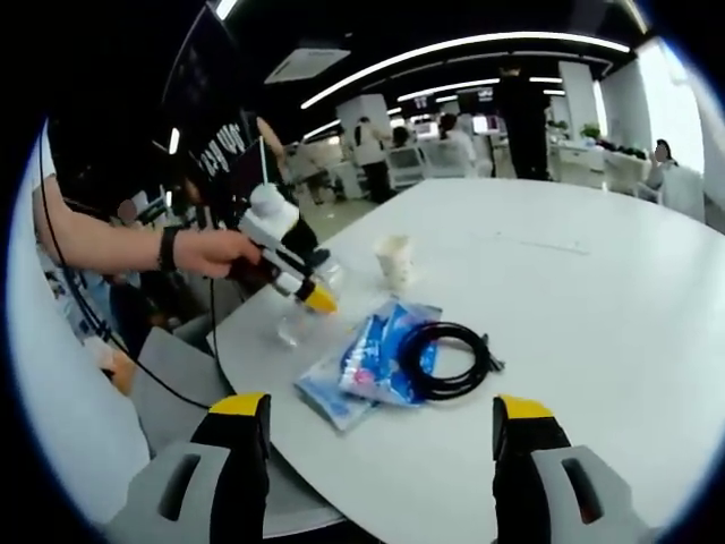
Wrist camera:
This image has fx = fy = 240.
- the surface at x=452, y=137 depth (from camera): 195.6 centimetres
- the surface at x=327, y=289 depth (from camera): 34.7 centimetres
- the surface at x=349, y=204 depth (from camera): 395.2 centimetres
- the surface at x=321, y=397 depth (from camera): 27.2 centimetres
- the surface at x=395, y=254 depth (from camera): 39.5 centimetres
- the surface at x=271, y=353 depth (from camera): 39.5 centimetres
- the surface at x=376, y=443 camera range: 22.3 centimetres
